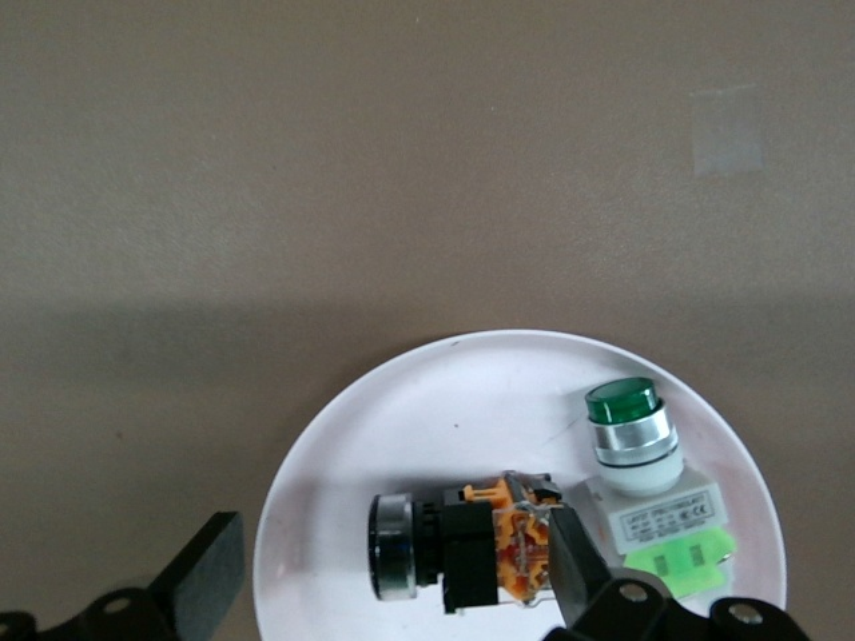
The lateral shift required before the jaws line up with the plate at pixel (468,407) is 2.4 cm right.
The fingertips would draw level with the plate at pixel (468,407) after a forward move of 2.9 cm.
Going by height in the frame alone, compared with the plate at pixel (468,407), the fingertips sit lower.
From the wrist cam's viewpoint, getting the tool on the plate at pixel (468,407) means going up.
